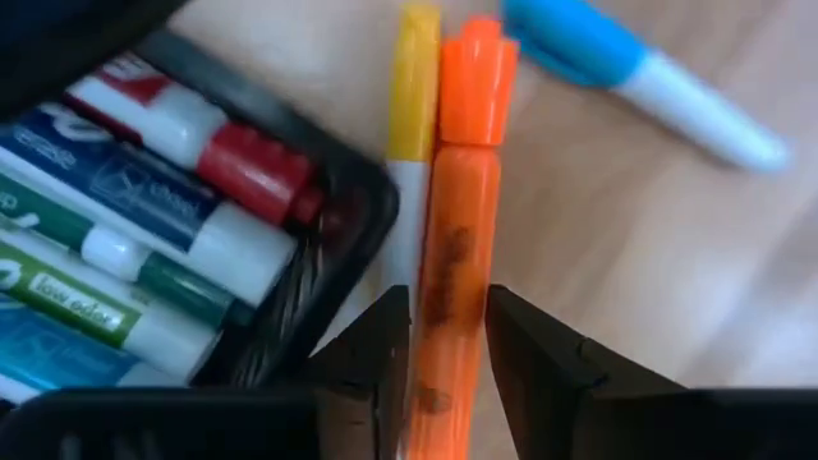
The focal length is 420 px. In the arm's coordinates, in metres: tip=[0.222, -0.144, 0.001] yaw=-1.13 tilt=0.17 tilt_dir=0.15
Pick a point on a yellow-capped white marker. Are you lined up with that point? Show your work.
Yellow-capped white marker: at (412, 141)
Going straight down, the gripper lands at: (450, 306)
Error right in the picture ≈ -0.009 m
Error up in the picture ≈ 0.043 m
Picture right, in the arm's axes = (cos(yaw), sin(yaw)) = (cos(-1.13), sin(-1.13)) = (0.427, -0.904)
Picture up, in the arm's axes = (-sin(yaw), cos(yaw)) = (0.904, 0.427)
Move = error right · picture right + error up · picture up = -0.009 · (0.427, -0.904) + 0.043 · (0.904, 0.427) = (0.035, 0.026) m
Goal = tip + move = (0.222, -0.144) + (0.035, 0.026) = (0.257, -0.118) m
Distance to move = √(0.035² + 0.026²) = 0.044 m
Lined up (within 0.02 m)? 0.044 ≥ 0.02, so no
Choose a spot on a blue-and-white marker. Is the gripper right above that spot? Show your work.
Blue-and-white marker: at (652, 70)
Going straight down, the gripper lands at: (450, 306)
Error right in the picture ≈ 0.051 m
Error up in the picture ≈ 0.060 m
Picture right, in the arm's axes = (cos(yaw), sin(yaw)) = (cos(-1.13), sin(-1.13)) = (0.427, -0.904)
Picture up, in the arm's axes = (-sin(yaw), cos(yaw)) = (0.904, 0.427)
Move = error right · picture right + error up · picture up = 0.051 · (0.427, -0.904) + 0.060 · (0.904, 0.427) = (0.076, -0.020) m
Goal = tip + move = (0.222, -0.144) + (0.076, -0.020) = (0.298, -0.164) m
Distance to move = √(0.076² + (-0.020)²) = 0.079 m
Lined up (within 0.02 m)? 0.079 ≥ 0.02, so no
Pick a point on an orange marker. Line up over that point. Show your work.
Orange marker: at (456, 243)
Going straight down, the gripper lands at: (450, 306)
Error right in the picture ≈ 0.000 m
Error up in the picture ≈ 0.019 m
Picture right, in the arm's axes = (cos(yaw), sin(yaw)) = (cos(-1.13), sin(-1.13)) = (0.427, -0.904)
Picture up, in the arm's axes = (-sin(yaw), cos(yaw)) = (0.904, 0.427)
Move = error right · picture right + error up · picture up = 0.000 · (0.427, -0.904) + 0.019 · (0.904, 0.427) = (0.017, 0.008) m
Goal = tip + move = (0.222, -0.144) + (0.017, 0.008) = (0.239, -0.136) m
Distance to move = √(0.017² + 0.008²) = 0.019 m
Lined up before the move (within 0.02 m)? 0.019 < 0.02, so yes
